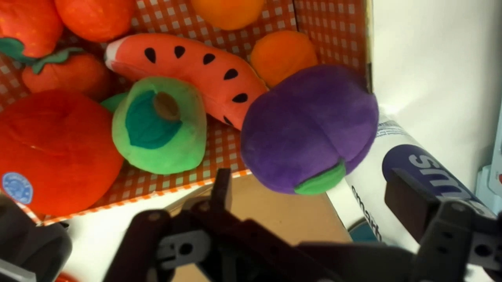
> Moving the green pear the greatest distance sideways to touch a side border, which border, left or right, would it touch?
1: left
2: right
2: right
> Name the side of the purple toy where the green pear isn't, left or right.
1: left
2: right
2: right
